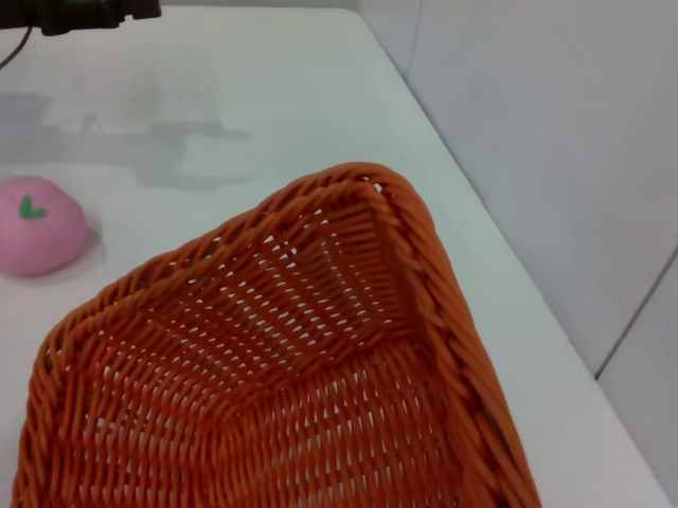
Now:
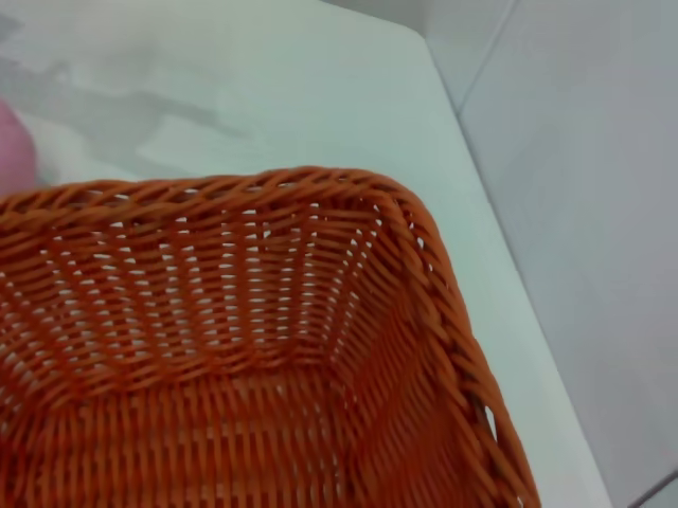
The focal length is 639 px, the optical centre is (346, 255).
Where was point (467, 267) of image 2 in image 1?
[440, 207]
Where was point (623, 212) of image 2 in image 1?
[544, 135]
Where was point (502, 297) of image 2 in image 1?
[473, 225]
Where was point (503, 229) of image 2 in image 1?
[463, 168]
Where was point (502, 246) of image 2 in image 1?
[465, 182]
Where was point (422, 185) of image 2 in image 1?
[388, 149]
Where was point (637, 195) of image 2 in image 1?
[550, 120]
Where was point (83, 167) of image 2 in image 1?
[117, 210]
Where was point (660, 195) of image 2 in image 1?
[565, 117]
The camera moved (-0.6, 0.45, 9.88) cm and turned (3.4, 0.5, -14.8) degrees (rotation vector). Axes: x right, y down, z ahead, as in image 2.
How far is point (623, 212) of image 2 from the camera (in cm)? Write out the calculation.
Match in image 1: (544, 135)
Lens distortion: small
Corrected for the turn = (544, 135) rotated by (-3.4, -0.5, 14.8) degrees = (556, 227)
Parallax in x = 556 - 623 = -67 px
Pixels from centre = 556 - 346 = 210 px
Depth = (focal length * move right - pixels from centre * move ahead) / parallax = (639 * (-0.6) - 210 * 9.88) / (-67) = (-383.4 - 2074.8) / (-67) = -2458.2 / (-67) = 36.7 cm
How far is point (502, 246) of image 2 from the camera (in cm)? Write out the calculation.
Match in image 1: (465, 182)
Lens distortion: small
Corrected for the turn = (465, 182) rotated by (-3.4, -0.5, 14.8) degrees = (469, 252)
Parallax in x = 469 - 502 = -33 px
Pixels from centre = 469 - 346 = 123 px
Depth = (focal length * move right - pixels from centre * move ahead) / parallax = (639 * (-0.6) - 123 * 9.88) / (-33) = (-383.4 - 1215.24) / (-33) = -1598.64 / (-33) = 48.4 cm
